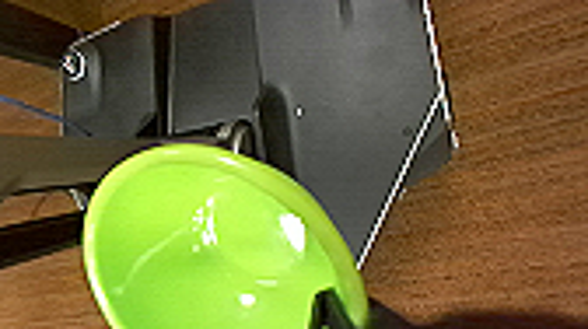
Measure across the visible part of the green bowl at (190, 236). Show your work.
Actual span ≈ 11.4 cm
Edge pixels: (82, 236), (337, 236)
Span in pixels = 337 − 82 = 255 px
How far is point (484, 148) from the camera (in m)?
0.626
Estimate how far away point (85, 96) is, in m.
0.584
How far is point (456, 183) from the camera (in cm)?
63.3
